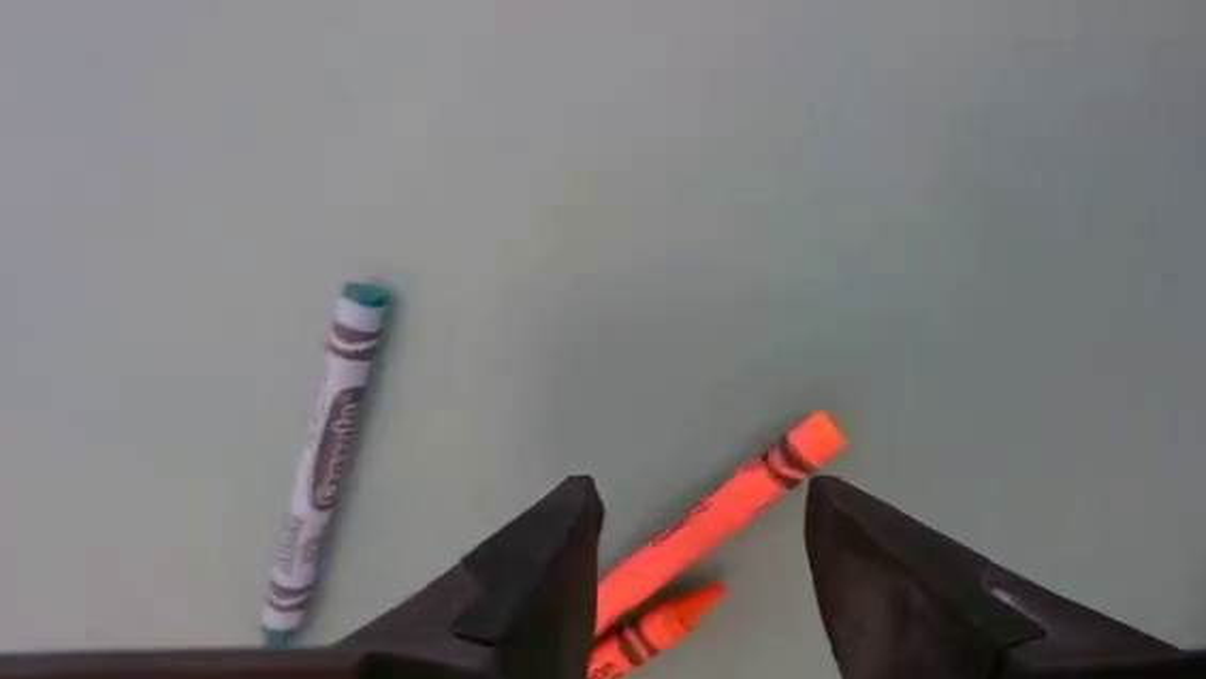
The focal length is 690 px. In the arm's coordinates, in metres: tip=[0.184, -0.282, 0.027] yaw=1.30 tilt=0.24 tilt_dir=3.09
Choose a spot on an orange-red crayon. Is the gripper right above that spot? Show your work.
Orange-red crayon: pixel (790, 460)
Spot straight below the gripper: (696, 469)
Offset right in the image ≈ 0.017 m
Offset up in the image ≈ 0.004 m
Image right, in the arm's axes = (cos(yaw), sin(yaw)) = (cos(1.30), sin(1.30)) = (0.267, 0.964)
Image up, in the arm's axes = (-sin(yaw), cos(yaw)) = (-0.964, 0.267)
Move = offset right × image right + offset up × image up = 0.017 × (0.267, 0.964) + 0.004 × (-0.964, 0.267) = (0.001, 0.017) m
Target = tip + move = (0.184, -0.282) + (0.001, 0.017) = (0.185, -0.265) m
Length of the move = √(0.001² + 0.017²) = 0.017 m
Lined up (within 0.02 m)? 0.017 < 0.02, so yes
